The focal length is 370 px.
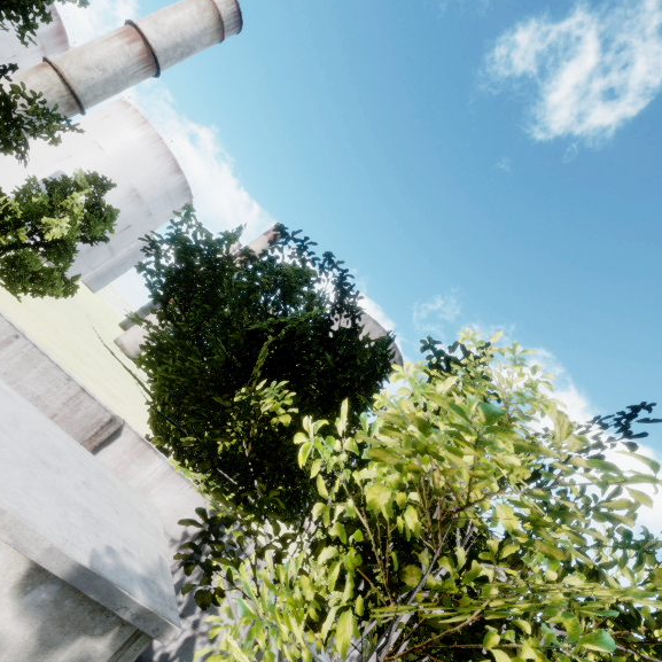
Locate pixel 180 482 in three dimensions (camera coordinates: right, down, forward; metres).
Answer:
(-2.88, 2.91, 6.86)

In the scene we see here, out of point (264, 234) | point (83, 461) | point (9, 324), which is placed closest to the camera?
point (83, 461)

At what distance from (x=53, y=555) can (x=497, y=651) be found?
125 inches

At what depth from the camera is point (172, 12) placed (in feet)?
152

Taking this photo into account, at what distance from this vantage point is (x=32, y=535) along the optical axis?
2.68 m

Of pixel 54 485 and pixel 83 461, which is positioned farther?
pixel 83 461

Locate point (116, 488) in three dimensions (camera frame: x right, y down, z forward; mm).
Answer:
(-2727, 2004, 4533)

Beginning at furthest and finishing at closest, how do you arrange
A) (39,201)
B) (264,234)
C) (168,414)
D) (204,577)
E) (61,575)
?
1. (264,234)
2. (39,201)
3. (168,414)
4. (204,577)
5. (61,575)

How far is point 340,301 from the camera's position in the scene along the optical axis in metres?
9.40

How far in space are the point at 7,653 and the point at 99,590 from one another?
719mm

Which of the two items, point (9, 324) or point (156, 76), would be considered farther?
point (156, 76)

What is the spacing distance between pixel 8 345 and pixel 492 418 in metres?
6.77

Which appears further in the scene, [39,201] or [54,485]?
[39,201]

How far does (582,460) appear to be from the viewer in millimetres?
1312

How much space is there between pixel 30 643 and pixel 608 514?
4102 mm

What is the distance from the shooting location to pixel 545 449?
136 centimetres

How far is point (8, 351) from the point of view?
5.40m

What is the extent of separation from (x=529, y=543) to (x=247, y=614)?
1.54 meters

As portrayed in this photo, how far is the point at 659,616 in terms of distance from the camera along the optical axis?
3167 mm

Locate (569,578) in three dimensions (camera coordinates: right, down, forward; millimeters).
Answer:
(1405, 1468, 2160)

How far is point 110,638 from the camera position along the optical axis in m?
3.05

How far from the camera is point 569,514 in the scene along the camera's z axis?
1.57 metres

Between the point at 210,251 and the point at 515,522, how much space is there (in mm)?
9188
